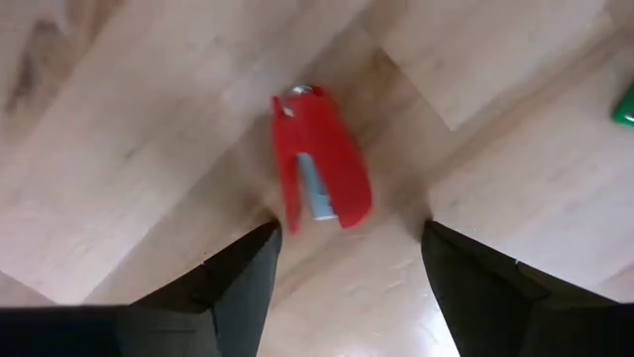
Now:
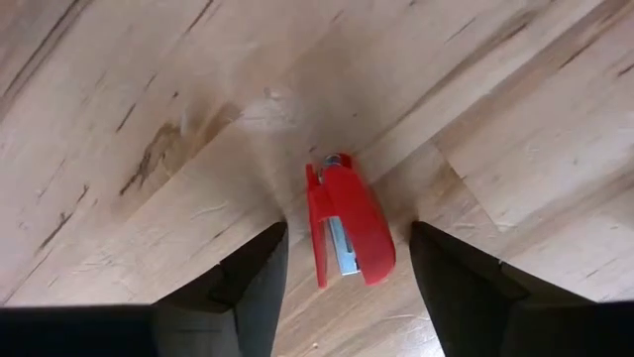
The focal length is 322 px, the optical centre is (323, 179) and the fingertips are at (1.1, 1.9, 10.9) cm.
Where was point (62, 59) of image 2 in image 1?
out of view
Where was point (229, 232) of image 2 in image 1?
[144, 153]
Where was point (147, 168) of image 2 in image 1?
[32, 77]
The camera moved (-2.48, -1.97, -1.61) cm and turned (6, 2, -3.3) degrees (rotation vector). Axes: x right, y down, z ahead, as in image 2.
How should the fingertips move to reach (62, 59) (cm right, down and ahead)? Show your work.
Same point in image 1: out of view, so can't triangulate
Estimated depth ≈ 9.3 cm
Right of the camera = (x - centre x) * depth / focal length = (62 - 323) * 9.3 / 322 = -7.5 cm
Down from the camera = (y - centre y) * depth / focal length = (59 - 179) * 9.3 / 322 = -3.5 cm
Offset = (right, down, depth) - fingertips = (-7.5, -3.5, 9.3) - (1.1, 1.9, 10.9) = (-8.6, -5.4, -1.6) cm
Between the fingers? no
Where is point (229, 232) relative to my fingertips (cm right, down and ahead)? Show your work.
Same point in image 1: (144, 153)
Lens distortion: small
Corrected for the turn = (144, 153) rotated by (-6, -2, 3.3) degrees = (131, 176)
Parallax in x = 131 - 229 = -98 px
Pixels from centre = 131 - 323 = -192 px
Depth = (focal length * move right - pixels from centre * move ahead) / parallax = (322 * (-2.48) - (-192) * (-1.61)) / (-98) = (-798.56 - 309.12) / (-98) = -1107.68 / (-98) = 11.3 cm
Right of the camera = (x - centre x) * depth / focal length = (229 - 323) * 11.3 / 322 = -3.3 cm
Down from the camera = (y - centre y) * depth / focal length = (232 - 179) * 11.3 / 322 = 1.9 cm
Offset = (right, down, depth) - fingertips = (-3.3, 1.9, 11.3) - (1.1, 1.9, 10.9) = (-4.4, 0.0, 0.4) cm
Between the fingers? maybe
